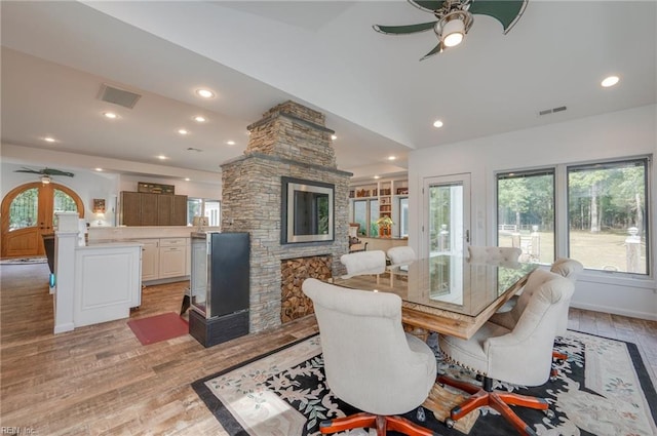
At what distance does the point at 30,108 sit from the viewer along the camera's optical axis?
12.6 feet

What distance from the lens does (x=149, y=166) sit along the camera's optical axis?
22.9ft

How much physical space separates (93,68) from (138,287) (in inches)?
103

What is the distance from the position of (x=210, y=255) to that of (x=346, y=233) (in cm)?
201

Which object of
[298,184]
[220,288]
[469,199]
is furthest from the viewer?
[469,199]

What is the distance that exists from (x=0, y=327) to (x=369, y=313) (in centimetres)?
444

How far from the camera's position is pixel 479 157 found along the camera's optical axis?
4742 millimetres

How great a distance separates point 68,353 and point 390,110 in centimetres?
507

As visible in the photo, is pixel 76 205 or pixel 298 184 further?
pixel 76 205

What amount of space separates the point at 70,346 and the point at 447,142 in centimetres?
605

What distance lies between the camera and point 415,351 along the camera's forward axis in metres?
1.54

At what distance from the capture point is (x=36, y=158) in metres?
5.56

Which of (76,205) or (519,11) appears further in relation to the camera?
(76,205)

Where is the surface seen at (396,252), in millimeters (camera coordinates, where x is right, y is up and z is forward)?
(827, -423, 3193)

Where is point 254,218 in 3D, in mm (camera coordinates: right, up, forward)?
(-850, 0, 3010)

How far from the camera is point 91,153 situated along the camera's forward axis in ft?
19.5

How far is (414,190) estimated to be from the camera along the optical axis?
5527 mm

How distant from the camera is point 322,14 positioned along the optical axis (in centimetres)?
284

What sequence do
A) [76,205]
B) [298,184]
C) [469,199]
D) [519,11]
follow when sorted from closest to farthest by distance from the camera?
[519,11]
[298,184]
[469,199]
[76,205]

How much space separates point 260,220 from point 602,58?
431cm

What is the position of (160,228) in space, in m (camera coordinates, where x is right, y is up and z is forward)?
(-3.51, -0.21, 5.51)

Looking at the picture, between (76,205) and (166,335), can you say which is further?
(76,205)

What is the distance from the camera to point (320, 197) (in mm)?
3705
